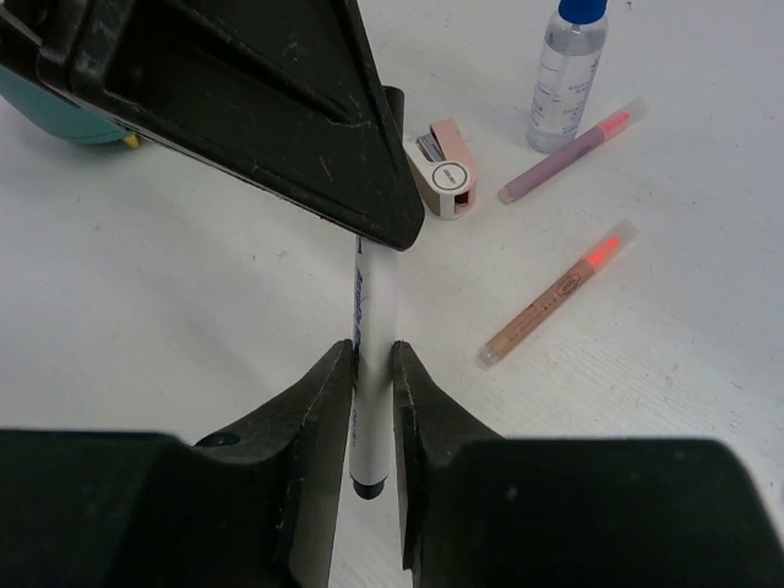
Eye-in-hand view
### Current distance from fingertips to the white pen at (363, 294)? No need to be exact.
2 centimetres.

